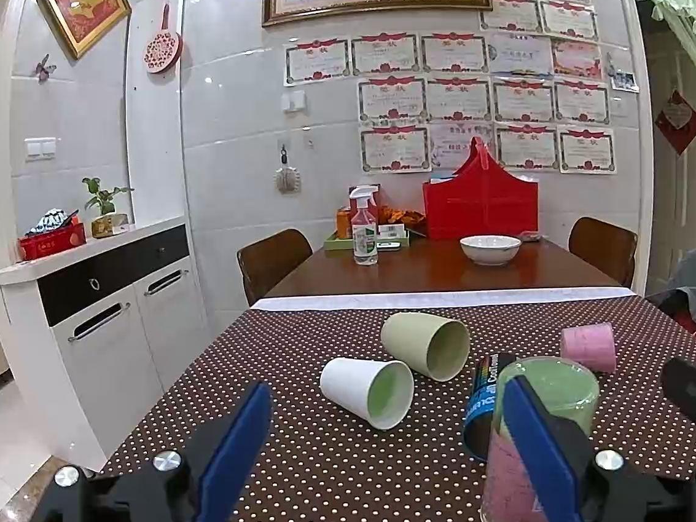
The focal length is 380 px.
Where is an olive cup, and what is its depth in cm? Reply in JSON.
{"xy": [427, 345], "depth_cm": 43.5}
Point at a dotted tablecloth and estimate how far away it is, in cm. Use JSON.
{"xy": [358, 520], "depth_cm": 26.4}
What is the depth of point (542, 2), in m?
1.18
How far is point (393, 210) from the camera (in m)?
1.51
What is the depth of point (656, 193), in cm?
207.0
